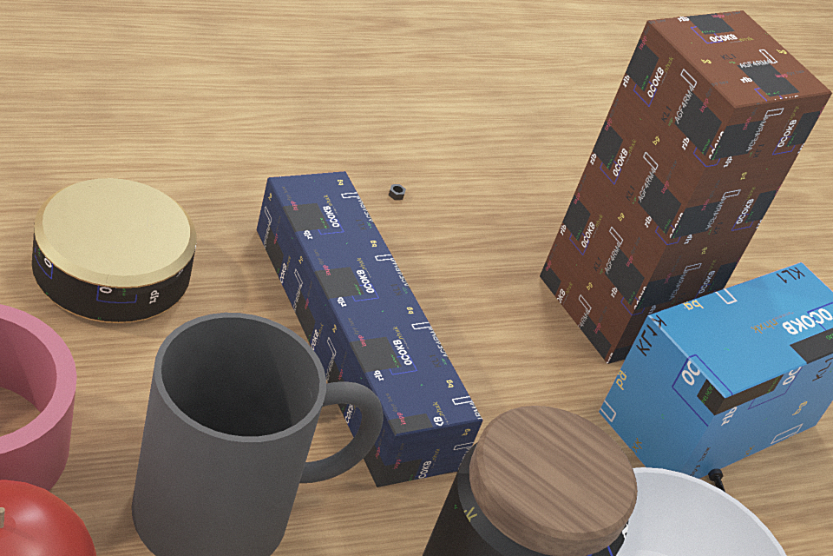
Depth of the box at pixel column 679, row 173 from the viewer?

686 millimetres

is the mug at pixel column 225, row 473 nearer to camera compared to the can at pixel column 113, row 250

yes

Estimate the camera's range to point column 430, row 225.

820 millimetres

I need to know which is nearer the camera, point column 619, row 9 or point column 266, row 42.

point column 266, row 42

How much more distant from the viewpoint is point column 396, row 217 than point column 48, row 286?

130 millimetres

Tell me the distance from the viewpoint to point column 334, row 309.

685 millimetres

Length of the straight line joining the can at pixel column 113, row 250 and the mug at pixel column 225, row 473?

184 millimetres

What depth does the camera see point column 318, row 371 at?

575 millimetres

